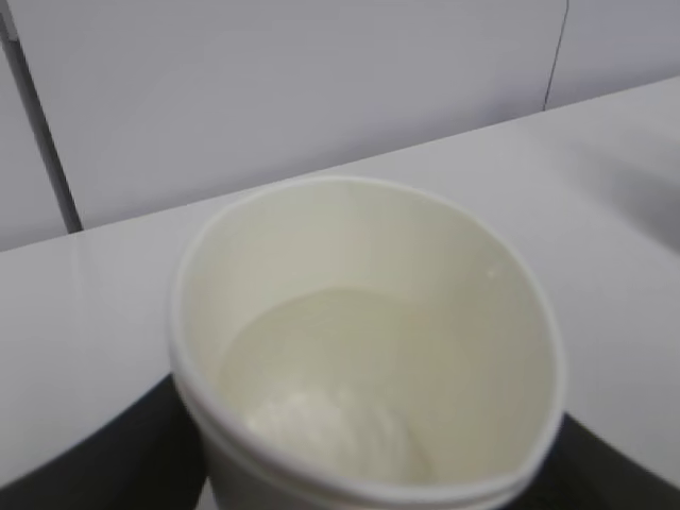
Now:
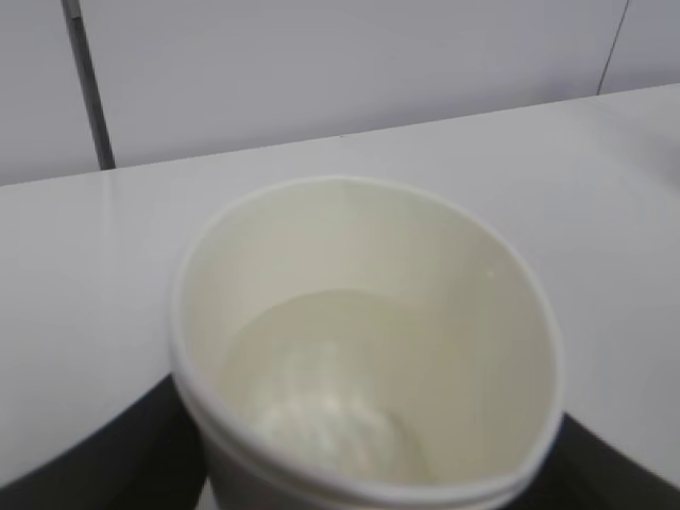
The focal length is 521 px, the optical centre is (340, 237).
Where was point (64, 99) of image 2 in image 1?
[26, 169]
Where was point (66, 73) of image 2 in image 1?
[27, 145]
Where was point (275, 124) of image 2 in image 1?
[236, 170]
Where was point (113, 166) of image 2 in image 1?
[80, 228]
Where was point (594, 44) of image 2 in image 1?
[536, 65]
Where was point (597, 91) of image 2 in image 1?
[543, 108]
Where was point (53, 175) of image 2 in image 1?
[22, 240]
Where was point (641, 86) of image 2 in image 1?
[585, 98]
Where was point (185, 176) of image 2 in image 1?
[151, 232]
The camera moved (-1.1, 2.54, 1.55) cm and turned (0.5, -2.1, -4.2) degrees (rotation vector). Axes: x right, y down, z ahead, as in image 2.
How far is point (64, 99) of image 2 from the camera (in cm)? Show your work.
Match in image 1: (26, 169)
Lens distortion: small
With the camera's turn undone = (26, 169) rotated by (-0.5, 2.1, 4.2) degrees = (57, 153)
Shift in y = 153 - 99 = 54 px
Pixels from centre = 153 - 237 = -84 px
Depth = (focal length * move down - pixels from centre * move ahead) / shift = (521 * 2.54 - (-84) * 1.55) / 54 = (1323.34 - (-130.2)) / 54 = 1453.54 / 54 = 26.9 cm
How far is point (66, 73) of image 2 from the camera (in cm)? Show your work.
Match in image 1: (27, 145)
Lens distortion: small
With the camera's turn undone = (27, 145) rotated by (-0.5, 2.1, 4.2) degrees = (60, 130)
Shift in y = 130 - 73 = 57 px
Pixels from centre = 130 - 237 = -107 px
Depth = (focal length * move down - pixels from centre * move ahead) / shift = (521 * 2.54 - (-107) * 1.55) / 57 = (1323.34 - (-165.85)) / 57 = 1489.19 / 57 = 26.1 cm
